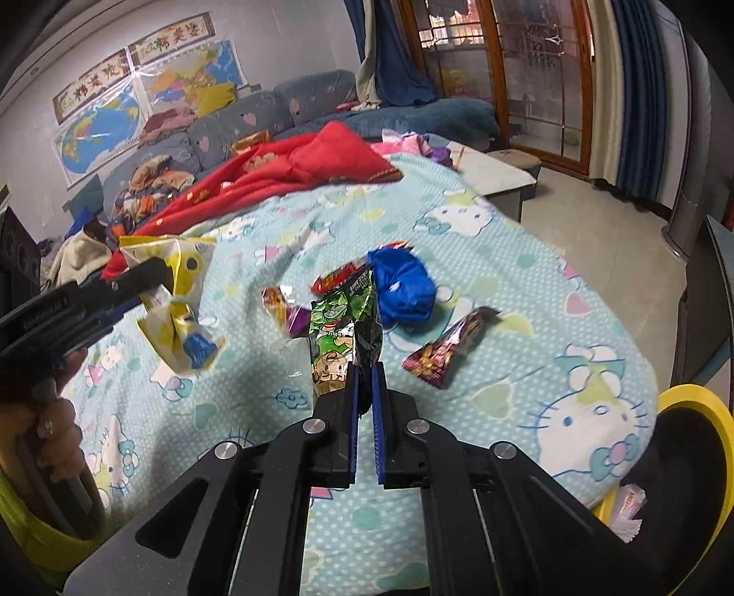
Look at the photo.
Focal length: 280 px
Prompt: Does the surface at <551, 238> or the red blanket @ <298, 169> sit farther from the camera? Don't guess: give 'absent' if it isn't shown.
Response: That's the surface at <551, 238>.

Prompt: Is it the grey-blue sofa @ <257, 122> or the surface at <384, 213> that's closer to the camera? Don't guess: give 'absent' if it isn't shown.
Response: The surface at <384, 213> is nearer.

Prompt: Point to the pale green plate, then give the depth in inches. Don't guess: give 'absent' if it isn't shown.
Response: absent

